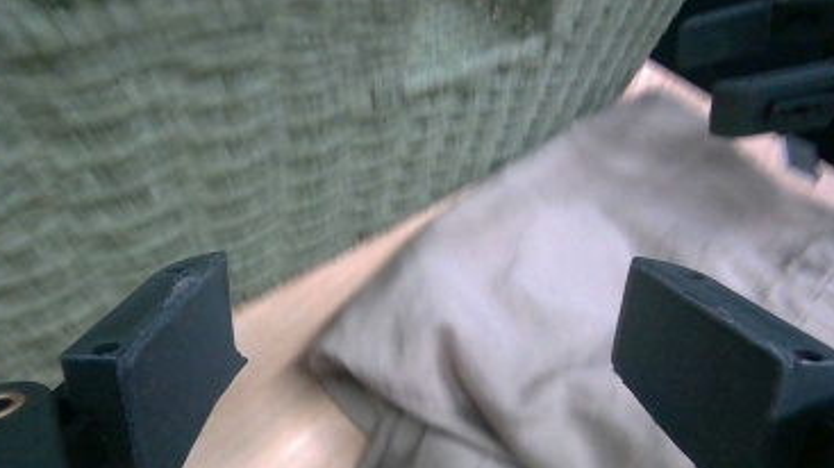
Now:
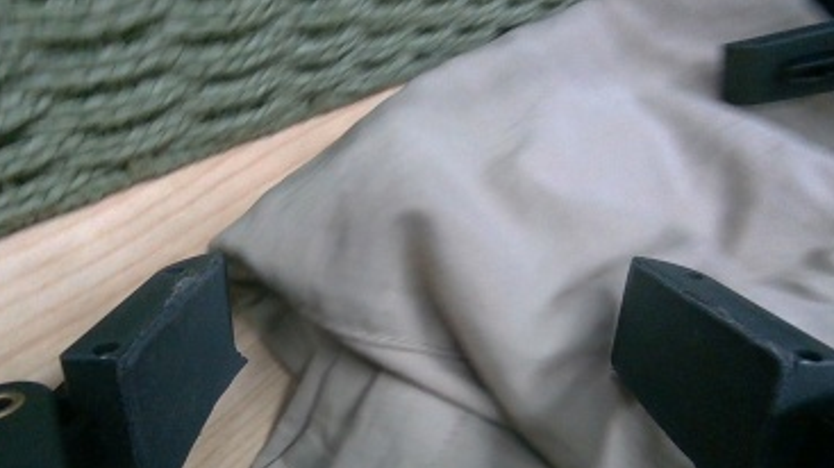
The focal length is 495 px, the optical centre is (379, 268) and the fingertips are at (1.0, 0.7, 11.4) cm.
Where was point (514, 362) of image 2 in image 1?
[516, 419]
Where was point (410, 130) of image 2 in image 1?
[432, 256]
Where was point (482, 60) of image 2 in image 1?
[482, 199]
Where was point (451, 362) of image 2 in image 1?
[473, 422]
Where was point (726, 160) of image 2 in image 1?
[665, 256]
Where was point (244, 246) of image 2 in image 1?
[338, 351]
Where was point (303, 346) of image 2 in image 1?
[373, 414]
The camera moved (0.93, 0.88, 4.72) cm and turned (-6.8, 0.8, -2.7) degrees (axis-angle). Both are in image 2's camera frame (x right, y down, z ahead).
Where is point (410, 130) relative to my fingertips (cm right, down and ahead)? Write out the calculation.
Same point in image 1: (432, 256)
Lens distortion: small
With the camera's turn undone = (432, 256) rotated by (6.8, -0.8, 2.7) degrees = (427, 199)
Disparity in y = 199 - 130 = 69 px
Pixels from centre = 199 - 268 = -69 px
Depth = (focal length × move down - pixels from centre × move ahead) / disparity = (495 × 0.88 - (-69) × 4.72) / 69 = (435.6 - (-325.68)) / 69 = 761.28 / 69 = 11.0 cm
Right of the camera = (x - centre x) × depth / focal length = (410 - 379) × 11.0 / 495 = 0.7 cm
Down from the camera = (y - centre y) × depth / focal length = (130 - 268) × 11.0 / 495 = -3.1 cm
From the fingertips = (right, down, depth) - fingertips = (0.7, -3.1, 11.0) - (1.0, 0.7, 11.4) = (-0.3, -3.8, -0.4) cm
Would the fingertips close on that exact spot? no
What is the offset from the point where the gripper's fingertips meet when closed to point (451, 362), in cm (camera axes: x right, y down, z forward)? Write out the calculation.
Same point in image 1: (473, 422)
Lens distortion: small
With the camera's turn undone = (473, 422) rotated by (6.8, -0.8, 2.7) degrees = (457, 363)
Disparity in x = 457 - 451 = 6 px, too small to triangulate
Estimated depth ≈ 9.2 cm
Right of the camera = (x - centre x) × depth / focal length = (451 - 379) × 9.2 / 495 = 1.3 cm
Down from the camera = (y - centre y) × depth / focal length = (362 - 268) × 9.2 / 495 = 1.7 cm
From the fingertips = (right, down, depth) - fingertips = (1.3, 1.7, 9.2) - (1.0, 0.7, 11.4) = (0.3, 1.0, -2.2) cm
Would the fingertips close on that exact spot? yes
